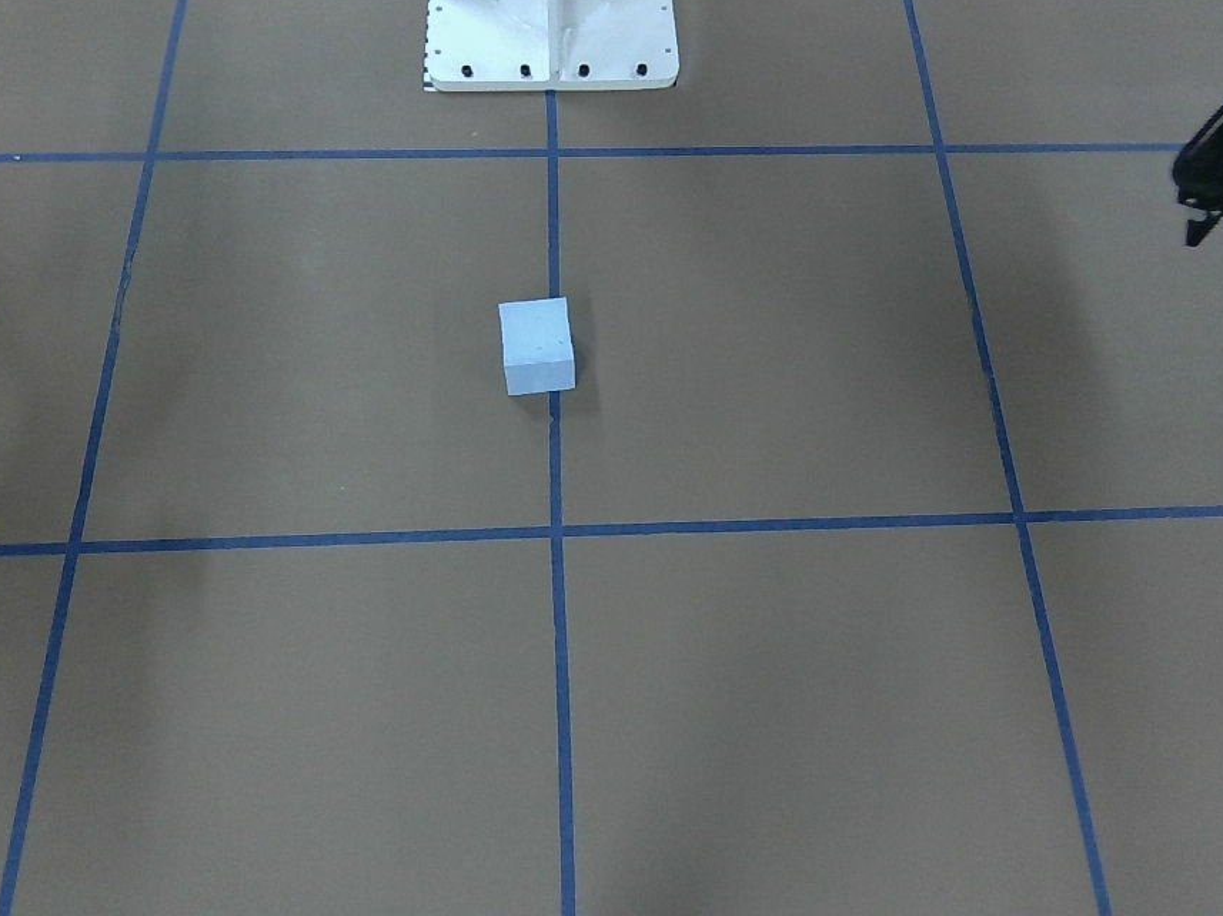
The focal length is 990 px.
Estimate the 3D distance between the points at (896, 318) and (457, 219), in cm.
43.4
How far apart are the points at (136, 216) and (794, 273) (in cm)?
63.1
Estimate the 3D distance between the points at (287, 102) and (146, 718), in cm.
60.9
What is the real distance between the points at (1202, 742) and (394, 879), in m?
0.636
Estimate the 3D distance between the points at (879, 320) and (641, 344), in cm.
22.9
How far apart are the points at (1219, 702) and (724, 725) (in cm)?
40.6
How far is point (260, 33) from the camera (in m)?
1.041
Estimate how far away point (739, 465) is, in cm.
86.8
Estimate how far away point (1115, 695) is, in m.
0.798
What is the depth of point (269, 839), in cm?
72.5
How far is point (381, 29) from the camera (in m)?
1.058
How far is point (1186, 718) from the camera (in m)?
0.791
